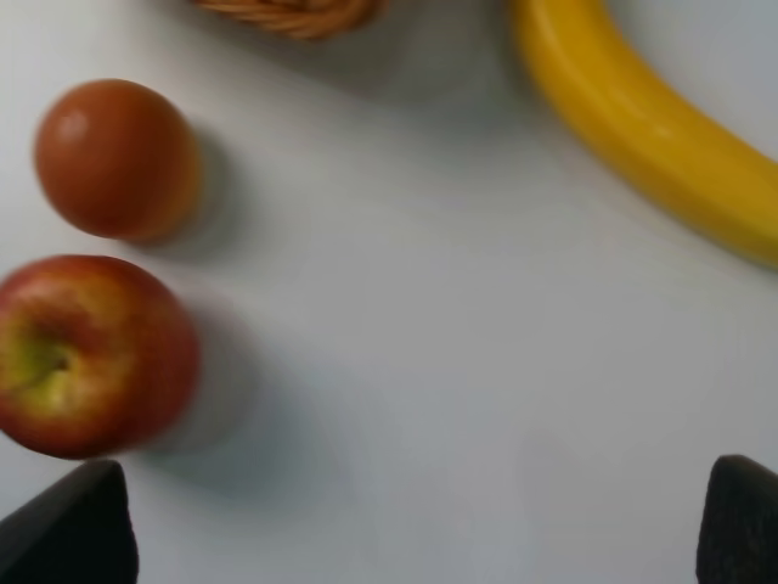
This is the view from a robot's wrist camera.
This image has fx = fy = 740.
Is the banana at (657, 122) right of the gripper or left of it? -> right
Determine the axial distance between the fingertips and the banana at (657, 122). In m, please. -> 0.193
